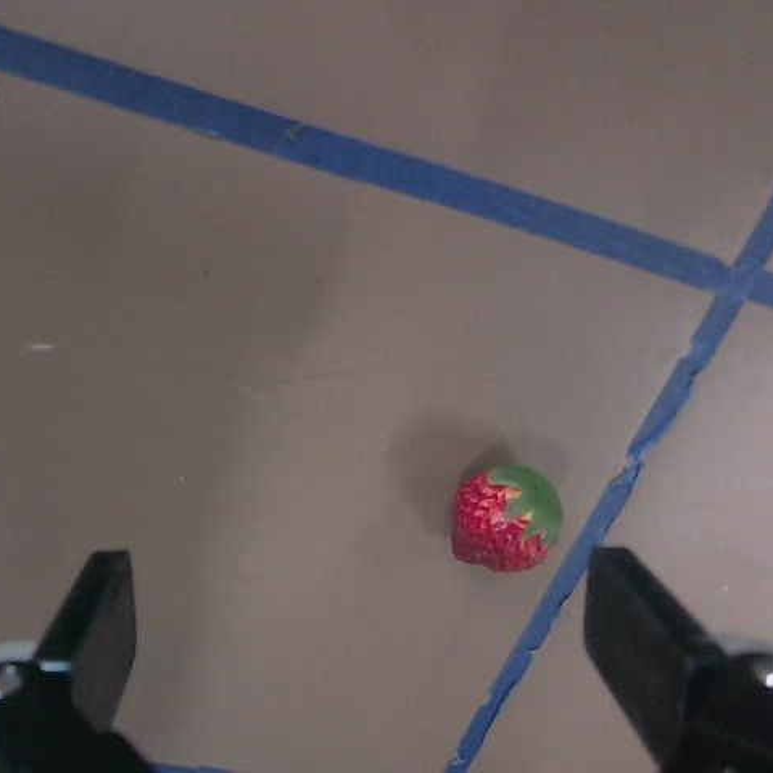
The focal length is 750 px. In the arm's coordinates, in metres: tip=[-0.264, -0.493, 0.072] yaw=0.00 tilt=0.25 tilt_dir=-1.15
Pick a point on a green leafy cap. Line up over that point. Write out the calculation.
Green leafy cap: at (538, 500)
Going straight down, the gripper lands at: (319, 412)
Offset right in the image ~ 0.063 m
Offset up in the image ~ -0.023 m
Image right, in the arm's axes = (cos(yaw), sin(yaw)) = (cos(0.00), sin(0.00)) = (1.000, 0.000)
Image up, in the arm's axes = (-sin(yaw), cos(yaw)) = (0.000, 1.000)
Move = offset right * image right + offset up * image up = 0.063 * (1.000, 0.000) + (-0.023) * (0.000, 1.000) = (0.063, -0.023) m
Goal = tip + move = (-0.264, -0.493) + (0.063, -0.023) = (-0.201, -0.516) m
Distance to move = sqrt(0.063**2 + (-0.023)**2) = 0.067 m
Already lined up (within 0.02 m)? 0.067 >= 0.02, so no
